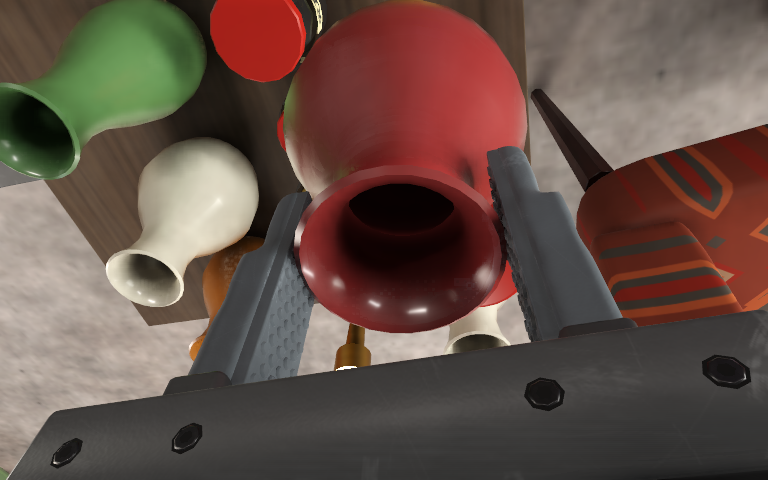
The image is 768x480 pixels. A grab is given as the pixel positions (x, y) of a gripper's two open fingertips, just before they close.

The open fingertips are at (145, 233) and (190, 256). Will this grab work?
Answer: No

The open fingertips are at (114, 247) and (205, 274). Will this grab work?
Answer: Yes

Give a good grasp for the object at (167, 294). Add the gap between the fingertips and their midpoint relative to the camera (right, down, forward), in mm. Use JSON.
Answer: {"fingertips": [[120, 218], [212, 270]], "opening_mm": 77, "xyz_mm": [-166, 4, 369]}

